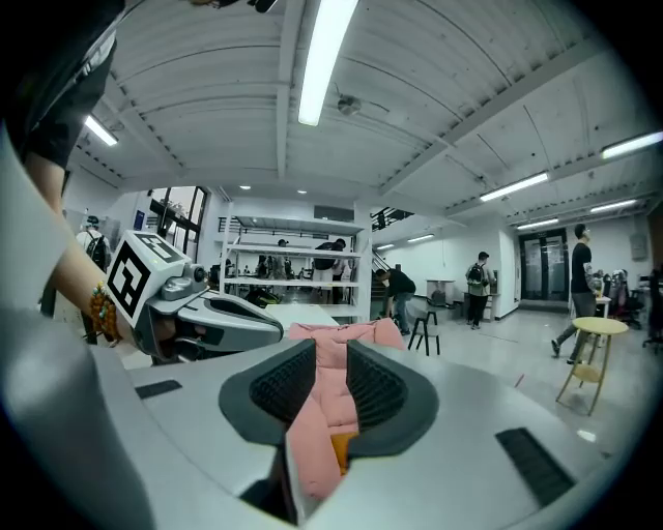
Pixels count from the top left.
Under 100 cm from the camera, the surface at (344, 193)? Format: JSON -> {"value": false}
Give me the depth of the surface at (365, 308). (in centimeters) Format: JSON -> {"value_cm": 236.5}
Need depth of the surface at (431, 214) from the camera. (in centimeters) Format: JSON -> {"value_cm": 340.1}
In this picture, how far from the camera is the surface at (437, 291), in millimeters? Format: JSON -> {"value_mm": 4065}
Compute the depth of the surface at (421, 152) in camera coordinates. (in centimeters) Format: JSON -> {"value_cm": 185.4}
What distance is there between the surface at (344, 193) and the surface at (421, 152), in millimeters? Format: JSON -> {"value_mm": 1490}
